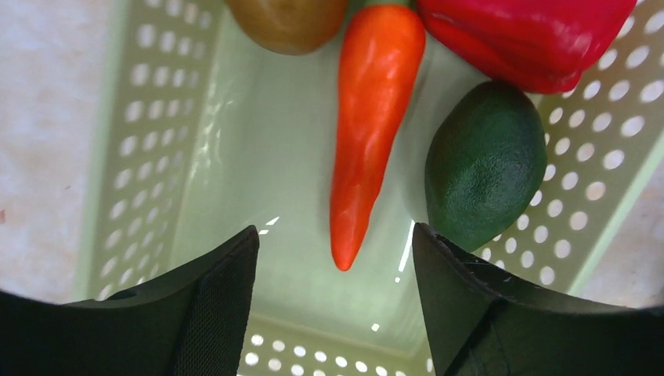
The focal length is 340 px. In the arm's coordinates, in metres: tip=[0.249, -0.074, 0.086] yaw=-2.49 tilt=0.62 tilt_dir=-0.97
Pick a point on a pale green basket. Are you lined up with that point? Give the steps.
Pale green basket: pixel (213, 162)
Spot straight below the gripper: (334, 205)
Gap right in the picture ≈ -0.075 m
Gap up in the picture ≈ 0.019 m
Picture right, in the arm's axes = (cos(yaw), sin(yaw)) = (cos(-2.49), sin(-2.49)) = (-0.795, -0.606)
Picture up, in the arm's axes = (-sin(yaw), cos(yaw)) = (0.606, -0.795)
Move = gap right × picture right + gap up × picture up = -0.075 × (-0.795, -0.606) + 0.019 × (0.606, -0.795) = (0.071, 0.030) m
Goal = tip + move = (0.249, -0.074) + (0.071, 0.030) = (0.320, -0.044) m
Distance to move = √(0.071² + 0.030²) = 0.077 m
Lined up (within 0.02 m)? 0.077 ≥ 0.02, so no
